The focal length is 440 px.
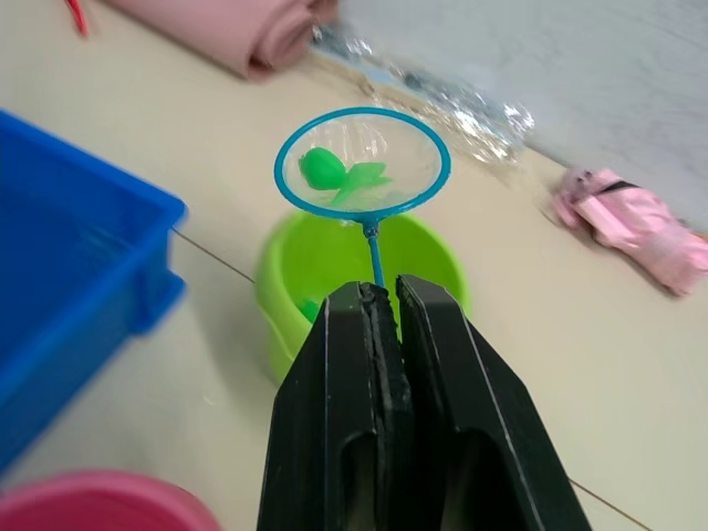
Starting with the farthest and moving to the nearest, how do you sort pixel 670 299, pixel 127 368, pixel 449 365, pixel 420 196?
1. pixel 670 299
2. pixel 127 368
3. pixel 420 196
4. pixel 449 365

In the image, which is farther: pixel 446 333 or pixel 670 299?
pixel 670 299

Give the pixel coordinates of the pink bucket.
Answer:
(101, 503)

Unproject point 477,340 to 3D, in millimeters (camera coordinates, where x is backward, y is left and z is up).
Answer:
(-69, -19, -12)

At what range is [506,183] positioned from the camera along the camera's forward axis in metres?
0.514

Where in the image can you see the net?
[362,163]

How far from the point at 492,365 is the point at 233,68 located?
1.644ft

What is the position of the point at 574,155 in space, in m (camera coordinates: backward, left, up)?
(-0.560, -0.284, 0.139)

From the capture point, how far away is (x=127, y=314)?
0.801 feet

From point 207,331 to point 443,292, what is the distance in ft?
0.759

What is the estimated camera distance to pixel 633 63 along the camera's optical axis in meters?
0.488

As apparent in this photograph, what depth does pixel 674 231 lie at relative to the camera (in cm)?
45.3

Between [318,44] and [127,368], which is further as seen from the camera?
[318,44]

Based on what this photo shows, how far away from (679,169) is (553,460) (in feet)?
1.996

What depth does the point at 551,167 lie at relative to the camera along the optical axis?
0.569 metres

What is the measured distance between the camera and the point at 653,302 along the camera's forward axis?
44.1 cm

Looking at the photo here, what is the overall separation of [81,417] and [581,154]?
0.591m

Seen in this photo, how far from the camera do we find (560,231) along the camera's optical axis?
0.480m

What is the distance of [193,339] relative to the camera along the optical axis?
274 millimetres
